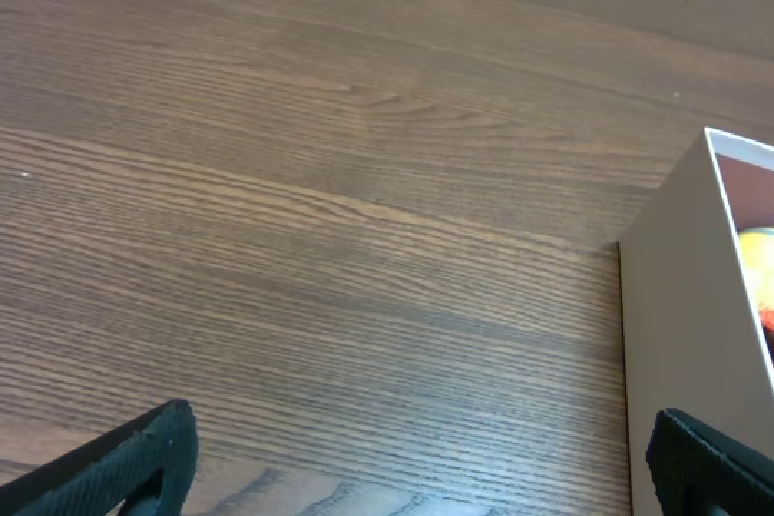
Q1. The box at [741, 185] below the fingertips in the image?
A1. No.

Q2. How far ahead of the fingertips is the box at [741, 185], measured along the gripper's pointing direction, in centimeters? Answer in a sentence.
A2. The approach depth from the fingertips to the box at [741, 185] is about 17.7 cm.

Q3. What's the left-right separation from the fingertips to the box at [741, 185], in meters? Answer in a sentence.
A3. I need to move sideways to line up with the box at [741, 185], and the move is 0.175 m to the right.

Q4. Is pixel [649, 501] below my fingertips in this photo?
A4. Yes.

